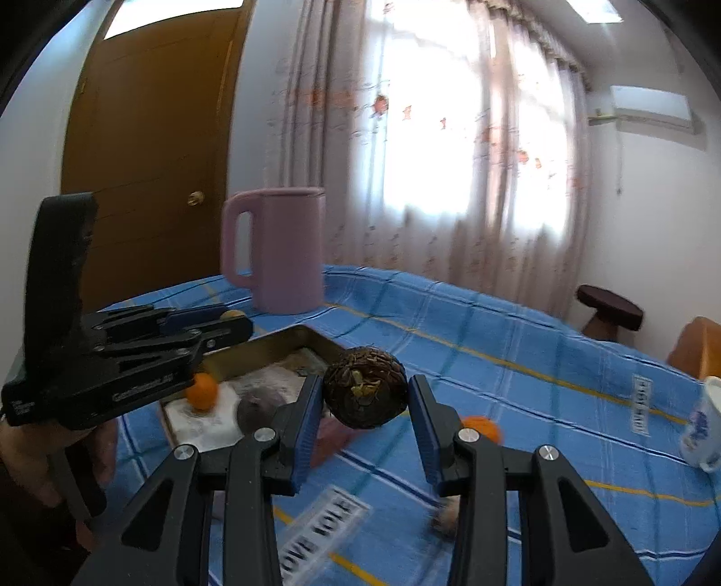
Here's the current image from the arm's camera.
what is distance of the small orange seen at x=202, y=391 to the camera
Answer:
~22.6 centimeters
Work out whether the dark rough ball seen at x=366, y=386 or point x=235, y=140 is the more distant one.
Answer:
Point x=235, y=140
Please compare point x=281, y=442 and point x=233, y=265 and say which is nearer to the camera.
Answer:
Point x=281, y=442
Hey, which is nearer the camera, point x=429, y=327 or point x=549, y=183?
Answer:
Point x=429, y=327
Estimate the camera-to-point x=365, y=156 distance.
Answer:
~100.4 centimeters
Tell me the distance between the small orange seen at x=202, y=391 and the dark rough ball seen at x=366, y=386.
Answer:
~20.3 centimeters
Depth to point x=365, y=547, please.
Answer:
~13.4 centimeters
